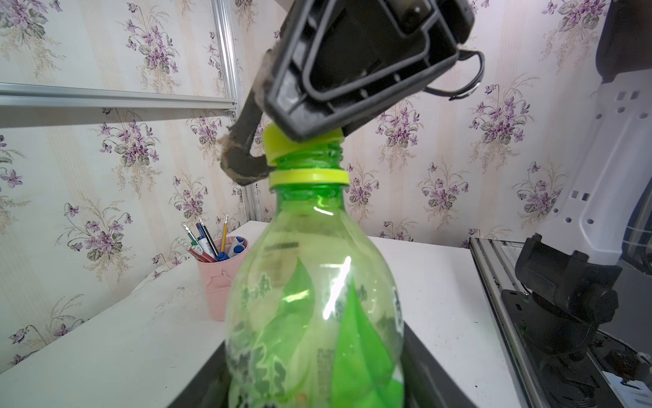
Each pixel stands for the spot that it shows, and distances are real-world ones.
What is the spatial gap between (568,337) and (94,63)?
3.002 ft

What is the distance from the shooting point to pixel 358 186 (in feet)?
2.395

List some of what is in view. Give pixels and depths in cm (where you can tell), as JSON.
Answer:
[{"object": "pink pen cup", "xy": [220, 275], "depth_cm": 38.6}, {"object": "yellow-green cap", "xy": [279, 146]}]

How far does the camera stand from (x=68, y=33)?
43.0 cm

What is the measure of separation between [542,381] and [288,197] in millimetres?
420

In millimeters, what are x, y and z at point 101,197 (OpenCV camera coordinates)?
(-467, -7, 482)

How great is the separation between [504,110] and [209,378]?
2.329ft

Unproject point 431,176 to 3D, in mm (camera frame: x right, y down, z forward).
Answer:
(307, -65, 642)

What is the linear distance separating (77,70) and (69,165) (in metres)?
0.174

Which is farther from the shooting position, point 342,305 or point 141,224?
point 141,224

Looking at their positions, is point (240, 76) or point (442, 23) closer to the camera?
point (442, 23)

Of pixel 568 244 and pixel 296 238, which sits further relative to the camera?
pixel 568 244

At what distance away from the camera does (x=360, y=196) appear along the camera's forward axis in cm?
73.7

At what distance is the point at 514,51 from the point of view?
50.6 cm

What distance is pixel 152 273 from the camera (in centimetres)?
57.7

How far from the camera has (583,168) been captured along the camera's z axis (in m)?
0.265

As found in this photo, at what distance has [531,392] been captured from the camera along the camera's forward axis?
0.287 metres

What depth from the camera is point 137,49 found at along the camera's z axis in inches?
21.01
